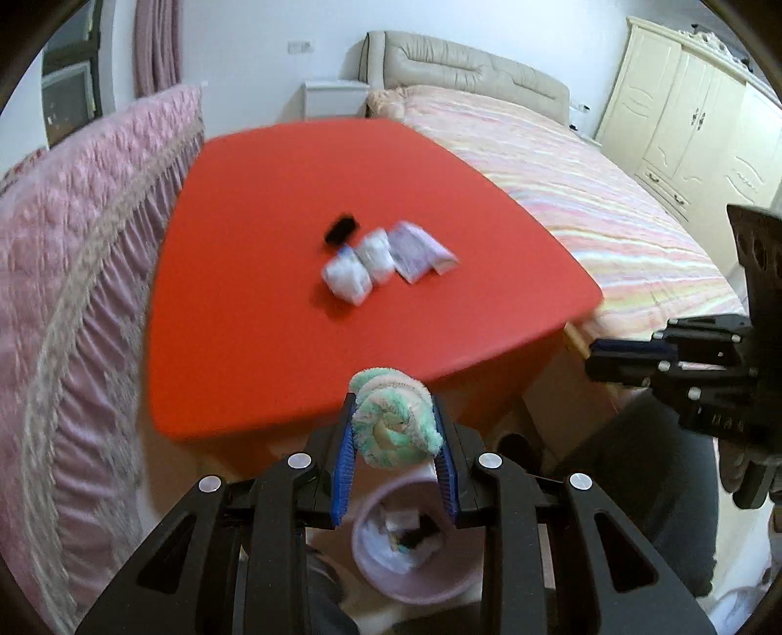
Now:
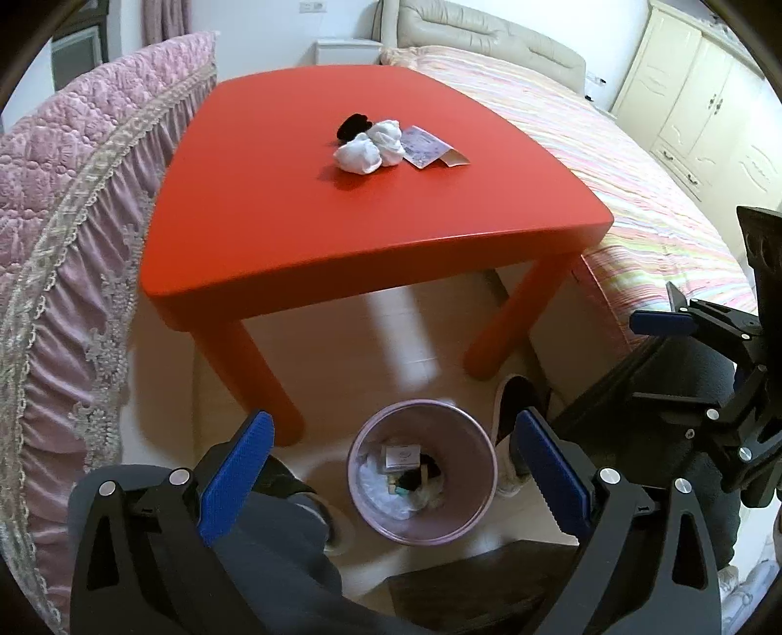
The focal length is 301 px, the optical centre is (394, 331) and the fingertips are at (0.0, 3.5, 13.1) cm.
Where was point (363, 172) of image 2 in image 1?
[354, 302]
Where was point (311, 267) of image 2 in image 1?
[312, 418]
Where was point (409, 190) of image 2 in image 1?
[401, 315]
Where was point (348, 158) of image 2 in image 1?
[338, 285]
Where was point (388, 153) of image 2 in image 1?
[377, 273]
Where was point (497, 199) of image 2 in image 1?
[487, 310]
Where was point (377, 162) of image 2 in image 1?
[367, 287]
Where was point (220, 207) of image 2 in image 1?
[216, 336]
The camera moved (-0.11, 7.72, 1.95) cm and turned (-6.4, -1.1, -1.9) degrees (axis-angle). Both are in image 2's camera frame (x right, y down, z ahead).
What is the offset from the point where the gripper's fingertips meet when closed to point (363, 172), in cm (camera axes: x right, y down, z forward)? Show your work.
Same point in image 1: (354, 302)
Lens distortion: too large to triangulate
Estimated depth ≈ 22.6 cm
Right of the camera ≈ -2.6 cm
Down from the camera ≈ -13.3 cm
Offset = (right, down, depth) - fingertips = (-2.6, -13.3, 22.6) - (0.0, 3.5, 13.1) = (-2.6, -16.8, 9.5) cm
Would the fingertips close on that exact spot? no
